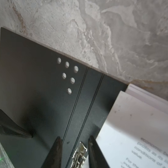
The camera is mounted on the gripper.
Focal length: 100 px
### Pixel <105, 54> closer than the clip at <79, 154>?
yes

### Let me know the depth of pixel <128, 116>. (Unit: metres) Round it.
Depth: 0.10 m.

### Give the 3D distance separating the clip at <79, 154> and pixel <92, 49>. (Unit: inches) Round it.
Straight line: 5 in.

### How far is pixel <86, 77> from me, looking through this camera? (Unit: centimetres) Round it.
It's 12 cm away.

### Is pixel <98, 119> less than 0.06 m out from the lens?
no

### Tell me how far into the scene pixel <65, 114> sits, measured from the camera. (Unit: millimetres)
Maybe 146 mm.

